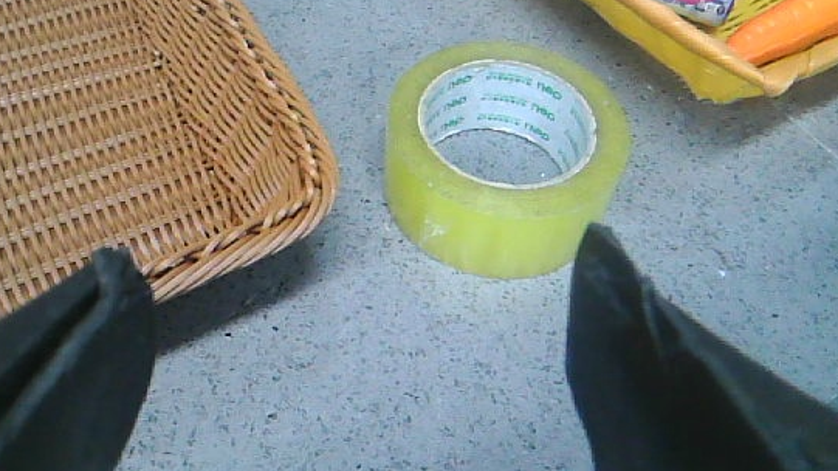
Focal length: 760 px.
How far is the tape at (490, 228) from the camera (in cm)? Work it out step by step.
Real size ≈ 10.3 cm
Opposite edges: (391, 112), (608, 204)
Apparent size = √((608 − 391)² + (204 − 112)²) = 236 px
Depth = focal length × real size / apparent size = 760 × 10.3 / 236 = 33.2 cm
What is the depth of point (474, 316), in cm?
33.4
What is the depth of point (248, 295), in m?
0.34
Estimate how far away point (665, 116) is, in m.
0.42
